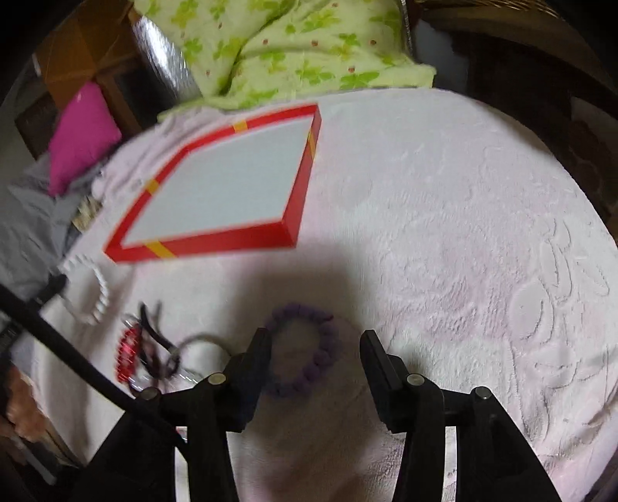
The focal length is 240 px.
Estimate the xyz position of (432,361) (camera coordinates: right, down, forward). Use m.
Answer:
(0.070, 0.052, 0.119)

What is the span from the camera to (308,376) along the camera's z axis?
0.425 ft

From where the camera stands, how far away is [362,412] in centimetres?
11.2

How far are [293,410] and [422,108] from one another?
1.462ft

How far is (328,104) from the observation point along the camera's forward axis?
1.215ft

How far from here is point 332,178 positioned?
22.2 centimetres

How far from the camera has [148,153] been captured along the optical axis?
41.1 cm

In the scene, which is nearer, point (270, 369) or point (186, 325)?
point (270, 369)

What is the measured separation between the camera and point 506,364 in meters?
0.103

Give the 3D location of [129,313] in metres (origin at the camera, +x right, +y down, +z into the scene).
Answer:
(-0.194, 0.044, 0.194)

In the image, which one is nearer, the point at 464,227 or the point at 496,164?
the point at 464,227

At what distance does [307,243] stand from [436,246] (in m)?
0.100

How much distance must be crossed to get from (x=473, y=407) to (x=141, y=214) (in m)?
0.411

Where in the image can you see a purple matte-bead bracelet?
[321,348]

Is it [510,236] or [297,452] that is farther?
[510,236]

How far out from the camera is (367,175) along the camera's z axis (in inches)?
8.50

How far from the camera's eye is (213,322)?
0.534ft

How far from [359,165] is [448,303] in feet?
0.546
